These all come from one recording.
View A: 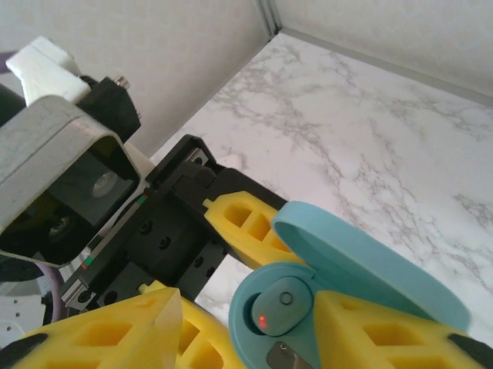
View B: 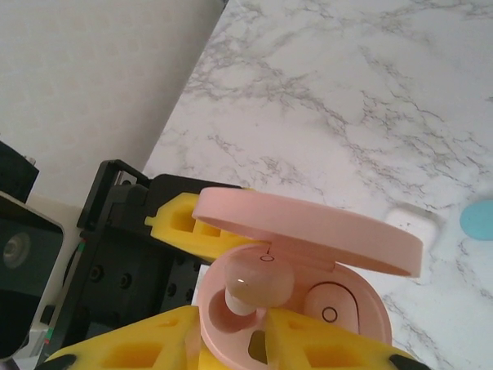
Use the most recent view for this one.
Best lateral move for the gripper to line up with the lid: right.
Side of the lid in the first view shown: right.
